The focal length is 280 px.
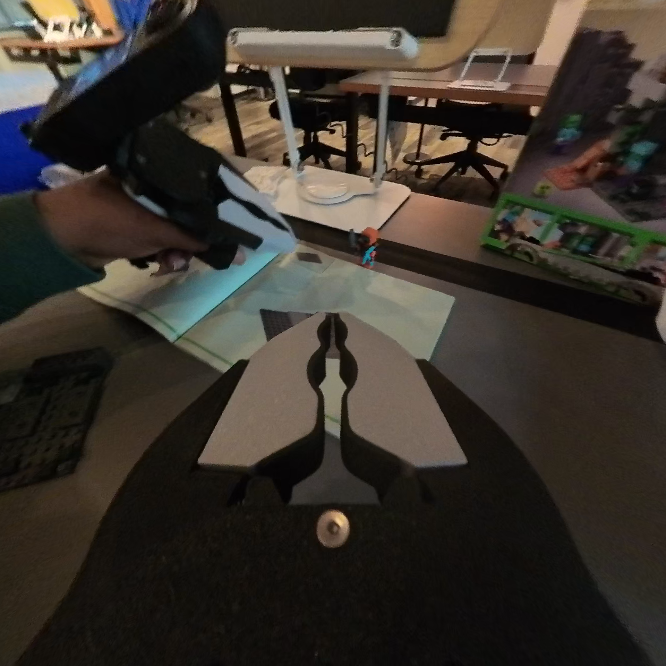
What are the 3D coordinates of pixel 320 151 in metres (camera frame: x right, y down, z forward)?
(-0.099, -1.411, 2.176)

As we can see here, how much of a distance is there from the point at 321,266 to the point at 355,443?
10.16 inches

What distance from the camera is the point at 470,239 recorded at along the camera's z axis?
345 millimetres

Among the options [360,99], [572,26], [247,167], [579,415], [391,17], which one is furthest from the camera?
[572,26]

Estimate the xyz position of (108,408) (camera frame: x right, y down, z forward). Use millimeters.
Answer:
(-166, 56, 207)

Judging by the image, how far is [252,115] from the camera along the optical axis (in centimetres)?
367.6

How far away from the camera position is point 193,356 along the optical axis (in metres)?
0.236

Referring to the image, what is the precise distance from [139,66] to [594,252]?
14.49 inches

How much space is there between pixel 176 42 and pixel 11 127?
0.519 m

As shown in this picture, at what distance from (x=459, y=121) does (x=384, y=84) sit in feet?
4.372

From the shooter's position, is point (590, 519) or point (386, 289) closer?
point (590, 519)

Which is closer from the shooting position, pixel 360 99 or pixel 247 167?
pixel 247 167

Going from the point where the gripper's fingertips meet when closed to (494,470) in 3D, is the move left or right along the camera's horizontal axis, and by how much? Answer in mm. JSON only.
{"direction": "right", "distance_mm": 36}

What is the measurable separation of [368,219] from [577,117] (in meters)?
0.214

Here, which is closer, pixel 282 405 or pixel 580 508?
pixel 282 405

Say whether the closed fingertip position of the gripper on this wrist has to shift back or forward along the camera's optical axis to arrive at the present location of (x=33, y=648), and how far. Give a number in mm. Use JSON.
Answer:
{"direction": "back", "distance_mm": 104}

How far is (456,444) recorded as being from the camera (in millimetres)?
68

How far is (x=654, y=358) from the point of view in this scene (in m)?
0.224

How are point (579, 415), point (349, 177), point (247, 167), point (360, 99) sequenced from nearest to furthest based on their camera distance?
point (579, 415)
point (349, 177)
point (247, 167)
point (360, 99)

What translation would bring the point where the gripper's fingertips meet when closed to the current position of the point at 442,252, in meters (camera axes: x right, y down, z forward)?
(0.129, -0.087, 0.185)

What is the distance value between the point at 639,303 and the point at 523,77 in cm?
158.6

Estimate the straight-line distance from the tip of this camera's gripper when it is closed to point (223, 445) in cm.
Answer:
8.8

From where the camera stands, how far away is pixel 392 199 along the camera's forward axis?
41.4 cm

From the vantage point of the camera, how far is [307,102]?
5.256 feet

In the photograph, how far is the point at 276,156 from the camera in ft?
8.594

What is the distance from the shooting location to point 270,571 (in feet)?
0.146

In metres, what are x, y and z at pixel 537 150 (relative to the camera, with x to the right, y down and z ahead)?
(0.189, -0.169, 0.258)
